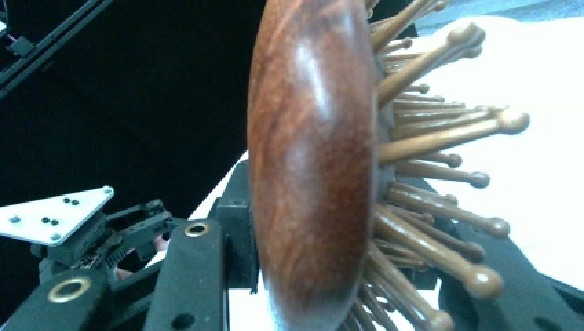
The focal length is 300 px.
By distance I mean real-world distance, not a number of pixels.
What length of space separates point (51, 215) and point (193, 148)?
101.5cm

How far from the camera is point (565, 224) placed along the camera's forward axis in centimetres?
21.4

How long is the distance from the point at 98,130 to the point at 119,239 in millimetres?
903

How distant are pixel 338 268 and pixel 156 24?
118.7 cm

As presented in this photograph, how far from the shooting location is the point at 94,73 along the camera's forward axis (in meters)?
0.956

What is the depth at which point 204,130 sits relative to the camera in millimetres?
1238

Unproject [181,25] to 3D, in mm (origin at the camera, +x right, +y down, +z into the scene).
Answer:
(-396, -501, 1070)

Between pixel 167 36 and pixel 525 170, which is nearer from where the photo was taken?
pixel 525 170

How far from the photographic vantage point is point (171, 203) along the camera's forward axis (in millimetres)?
1228

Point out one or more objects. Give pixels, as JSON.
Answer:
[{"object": "wooden bristles", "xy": [441, 138]}]

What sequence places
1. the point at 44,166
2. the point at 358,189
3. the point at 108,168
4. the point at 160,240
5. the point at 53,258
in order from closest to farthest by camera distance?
the point at 358,189
the point at 53,258
the point at 160,240
the point at 44,166
the point at 108,168

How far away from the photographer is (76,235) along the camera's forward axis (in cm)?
25.7

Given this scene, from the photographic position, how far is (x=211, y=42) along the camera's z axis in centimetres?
115.0

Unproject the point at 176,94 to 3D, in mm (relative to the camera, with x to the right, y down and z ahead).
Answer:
(-434, -268, 1132)

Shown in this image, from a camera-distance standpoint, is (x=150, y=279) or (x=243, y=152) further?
(x=243, y=152)

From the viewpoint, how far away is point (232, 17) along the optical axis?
1.169 meters

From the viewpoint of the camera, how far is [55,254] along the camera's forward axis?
242 mm

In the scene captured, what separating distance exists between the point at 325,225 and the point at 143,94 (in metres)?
1.177
